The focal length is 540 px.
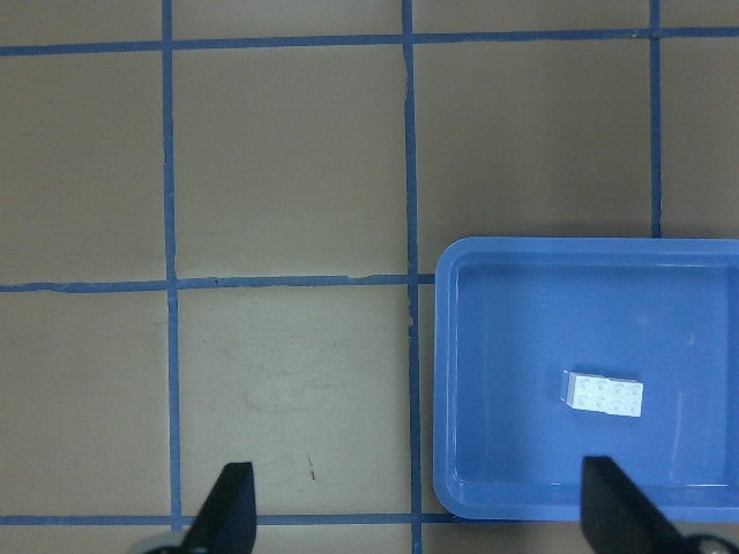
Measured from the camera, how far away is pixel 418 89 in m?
0.532

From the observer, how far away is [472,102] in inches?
20.90

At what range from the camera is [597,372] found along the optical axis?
530mm

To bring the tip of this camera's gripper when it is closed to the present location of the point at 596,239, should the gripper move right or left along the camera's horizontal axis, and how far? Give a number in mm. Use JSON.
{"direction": "right", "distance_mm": 195}

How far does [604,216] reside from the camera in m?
0.529

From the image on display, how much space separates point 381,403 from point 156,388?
22.7cm

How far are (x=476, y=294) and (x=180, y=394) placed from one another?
1.024 ft

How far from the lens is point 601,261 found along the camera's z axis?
0.527 meters

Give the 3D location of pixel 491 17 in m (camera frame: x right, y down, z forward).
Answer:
(0.118, -0.259, 0.531)

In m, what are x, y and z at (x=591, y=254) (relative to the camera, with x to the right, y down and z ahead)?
(0.215, -0.024, 0.527)

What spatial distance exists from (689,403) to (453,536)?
269 millimetres

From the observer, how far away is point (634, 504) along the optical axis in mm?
119

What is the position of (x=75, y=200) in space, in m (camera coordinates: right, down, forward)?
(-0.299, -0.080, 0.539)

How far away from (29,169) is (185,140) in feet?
0.529

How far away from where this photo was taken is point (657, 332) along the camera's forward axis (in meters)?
0.528

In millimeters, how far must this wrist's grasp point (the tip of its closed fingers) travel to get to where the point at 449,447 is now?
368

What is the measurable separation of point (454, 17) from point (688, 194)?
290mm

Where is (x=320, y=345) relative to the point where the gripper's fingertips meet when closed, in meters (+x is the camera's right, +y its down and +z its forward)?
(-0.065, 0.009, 0.375)

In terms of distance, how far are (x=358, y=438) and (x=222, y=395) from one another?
0.470 feet

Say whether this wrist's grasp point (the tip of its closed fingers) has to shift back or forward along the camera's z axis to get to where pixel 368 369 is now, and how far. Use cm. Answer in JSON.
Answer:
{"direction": "forward", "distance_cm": 37.5}

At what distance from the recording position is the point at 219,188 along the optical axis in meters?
0.536

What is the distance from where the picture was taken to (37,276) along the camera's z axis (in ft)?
1.771
